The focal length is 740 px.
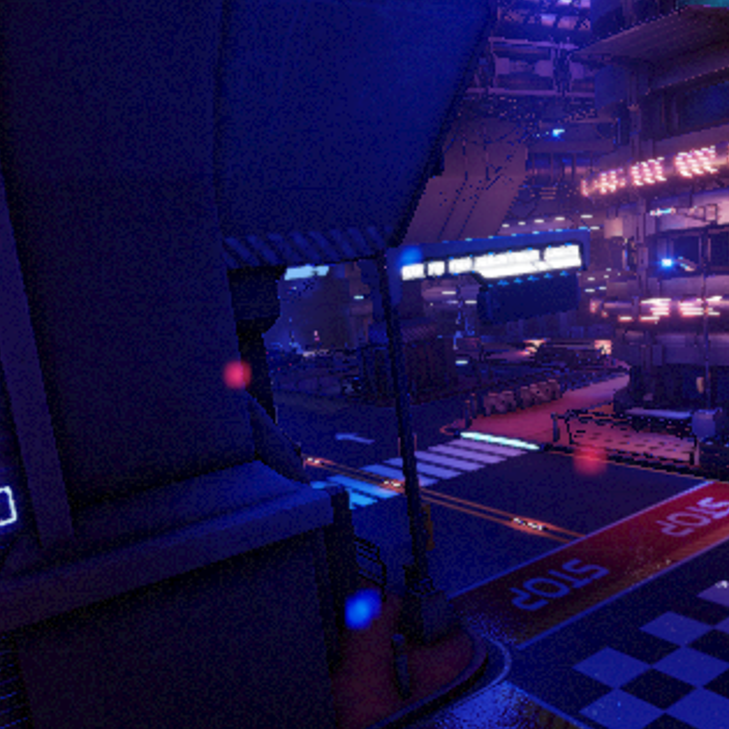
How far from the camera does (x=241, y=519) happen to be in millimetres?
9628

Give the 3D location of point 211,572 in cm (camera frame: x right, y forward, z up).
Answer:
(-200, 970, -278)

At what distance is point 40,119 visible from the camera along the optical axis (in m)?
8.57

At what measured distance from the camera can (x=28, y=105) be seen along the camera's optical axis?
844 centimetres

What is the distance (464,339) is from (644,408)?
3063 centimetres

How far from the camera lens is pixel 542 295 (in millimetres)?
15088

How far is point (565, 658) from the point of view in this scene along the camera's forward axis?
12.7m

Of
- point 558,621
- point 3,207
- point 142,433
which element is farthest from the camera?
point 558,621

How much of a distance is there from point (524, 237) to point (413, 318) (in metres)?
26.2

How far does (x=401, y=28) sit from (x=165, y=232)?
4918 millimetres

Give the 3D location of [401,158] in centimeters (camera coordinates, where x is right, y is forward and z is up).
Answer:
(69, 1353, 364)

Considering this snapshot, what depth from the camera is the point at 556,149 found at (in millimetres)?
43489

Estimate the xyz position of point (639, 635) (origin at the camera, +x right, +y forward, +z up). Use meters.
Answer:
(5.07, 13.13, -5.00)

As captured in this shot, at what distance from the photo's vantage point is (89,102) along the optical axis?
8764 mm

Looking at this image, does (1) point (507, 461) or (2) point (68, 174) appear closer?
(2) point (68, 174)

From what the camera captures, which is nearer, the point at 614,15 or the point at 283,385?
the point at 614,15

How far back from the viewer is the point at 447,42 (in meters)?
12.1

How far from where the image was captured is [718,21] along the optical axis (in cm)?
2147

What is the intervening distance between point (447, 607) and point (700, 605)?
16.2 ft

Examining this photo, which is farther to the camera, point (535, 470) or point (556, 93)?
point (556, 93)

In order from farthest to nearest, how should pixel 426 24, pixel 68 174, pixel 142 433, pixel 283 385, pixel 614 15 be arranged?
pixel 283 385 → pixel 614 15 → pixel 426 24 → pixel 142 433 → pixel 68 174

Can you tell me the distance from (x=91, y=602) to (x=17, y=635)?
86cm

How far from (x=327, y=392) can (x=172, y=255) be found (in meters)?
35.1
